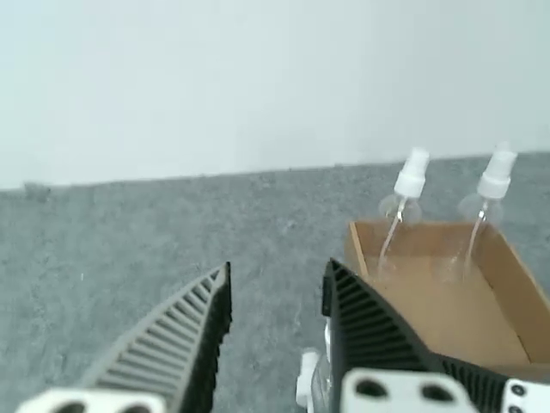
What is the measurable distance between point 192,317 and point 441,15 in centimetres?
56.1

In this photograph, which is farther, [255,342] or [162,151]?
[162,151]

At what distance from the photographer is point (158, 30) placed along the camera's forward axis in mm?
488

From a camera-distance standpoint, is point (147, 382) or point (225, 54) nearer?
point (147, 382)

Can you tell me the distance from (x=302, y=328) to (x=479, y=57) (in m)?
0.458

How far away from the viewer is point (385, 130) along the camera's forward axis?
62.3 cm

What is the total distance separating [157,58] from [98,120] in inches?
5.14

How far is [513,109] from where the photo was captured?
622 mm

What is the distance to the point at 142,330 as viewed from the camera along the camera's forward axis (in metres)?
0.092

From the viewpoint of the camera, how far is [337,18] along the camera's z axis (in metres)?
0.504

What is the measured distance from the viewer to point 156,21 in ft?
1.577

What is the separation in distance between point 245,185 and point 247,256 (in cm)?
13.4

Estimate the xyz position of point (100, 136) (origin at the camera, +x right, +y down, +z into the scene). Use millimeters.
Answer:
(-256, -108, 577)

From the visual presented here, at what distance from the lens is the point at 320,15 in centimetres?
49.9

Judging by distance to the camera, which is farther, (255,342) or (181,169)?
(181,169)

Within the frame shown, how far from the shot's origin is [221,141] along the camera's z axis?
0.607m

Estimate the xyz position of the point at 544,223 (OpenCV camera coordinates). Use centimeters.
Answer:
(38.3, 2.0, 55.0)

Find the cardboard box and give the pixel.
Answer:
(447,301)
